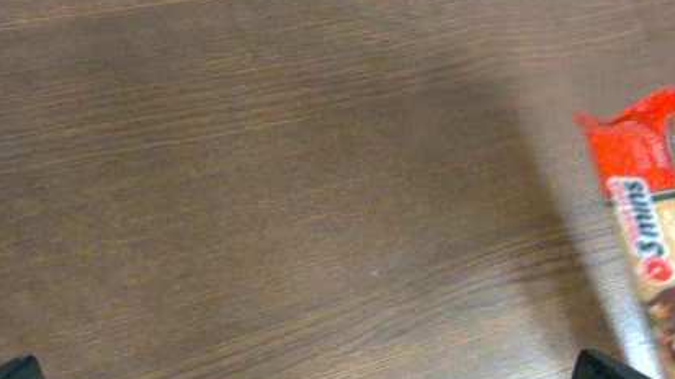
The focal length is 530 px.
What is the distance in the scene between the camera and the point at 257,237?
371mm

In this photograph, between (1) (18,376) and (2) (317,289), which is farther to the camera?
(2) (317,289)

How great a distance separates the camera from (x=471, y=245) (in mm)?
409

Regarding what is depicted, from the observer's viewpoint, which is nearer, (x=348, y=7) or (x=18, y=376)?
(x=18, y=376)

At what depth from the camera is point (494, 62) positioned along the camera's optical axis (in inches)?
17.30

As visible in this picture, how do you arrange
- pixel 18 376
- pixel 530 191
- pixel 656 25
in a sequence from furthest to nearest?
1. pixel 656 25
2. pixel 530 191
3. pixel 18 376

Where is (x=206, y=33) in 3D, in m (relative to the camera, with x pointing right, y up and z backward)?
(-0.096, 0.114, -0.386)

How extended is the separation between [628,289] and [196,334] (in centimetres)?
33.9

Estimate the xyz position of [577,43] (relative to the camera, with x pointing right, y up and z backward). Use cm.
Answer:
(20.4, 12.5, -46.2)

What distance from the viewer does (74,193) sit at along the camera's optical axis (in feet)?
1.138

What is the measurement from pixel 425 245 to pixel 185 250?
6.88 inches

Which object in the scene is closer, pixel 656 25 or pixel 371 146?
pixel 371 146

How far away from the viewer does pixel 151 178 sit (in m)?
0.360

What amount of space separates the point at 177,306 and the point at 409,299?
0.541 ft

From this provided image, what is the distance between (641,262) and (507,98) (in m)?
0.161

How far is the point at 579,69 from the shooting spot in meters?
0.458

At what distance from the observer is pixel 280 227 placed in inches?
14.82

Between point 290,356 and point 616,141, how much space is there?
0.842 ft

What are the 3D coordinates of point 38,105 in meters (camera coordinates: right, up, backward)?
(-0.204, 0.057, -0.351)

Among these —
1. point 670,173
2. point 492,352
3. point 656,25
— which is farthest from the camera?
point 656,25

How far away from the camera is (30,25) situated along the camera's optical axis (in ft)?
1.172

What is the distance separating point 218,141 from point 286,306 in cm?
12.6

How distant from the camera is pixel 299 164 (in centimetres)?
38.7
